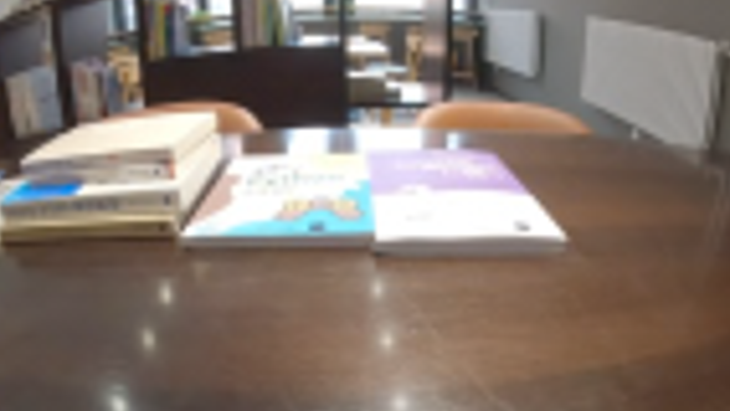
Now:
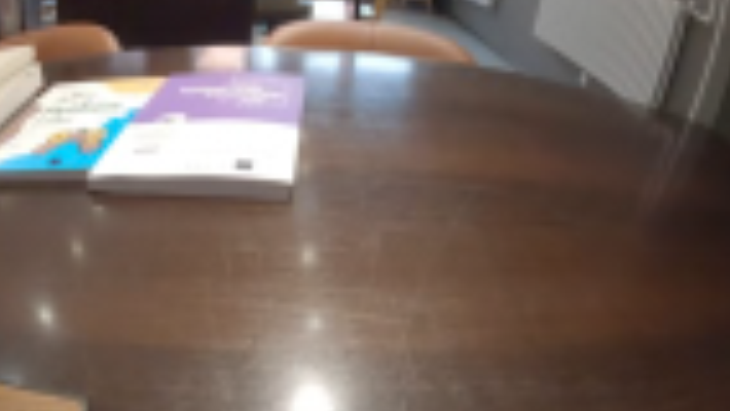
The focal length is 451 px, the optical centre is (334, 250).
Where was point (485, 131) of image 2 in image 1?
[642, 189]
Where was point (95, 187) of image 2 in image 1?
[382, 249]
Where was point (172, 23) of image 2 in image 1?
[269, 109]
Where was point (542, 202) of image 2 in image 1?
[707, 239]
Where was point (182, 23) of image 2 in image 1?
[277, 108]
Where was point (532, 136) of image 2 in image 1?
[671, 190]
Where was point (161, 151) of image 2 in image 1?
[434, 216]
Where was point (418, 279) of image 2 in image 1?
[676, 300]
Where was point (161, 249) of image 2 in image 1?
[493, 298]
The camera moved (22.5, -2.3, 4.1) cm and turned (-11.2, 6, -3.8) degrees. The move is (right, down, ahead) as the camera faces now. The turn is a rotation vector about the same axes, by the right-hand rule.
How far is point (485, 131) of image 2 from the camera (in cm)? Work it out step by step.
In image 1: (642, 189)
Lens distortion: too large to triangulate
Depth by eye ≈ 54.6 cm
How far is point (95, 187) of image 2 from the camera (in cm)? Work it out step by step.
In image 1: (382, 249)
Lens distortion: too large to triangulate
Depth by eye ≈ 37.2 cm
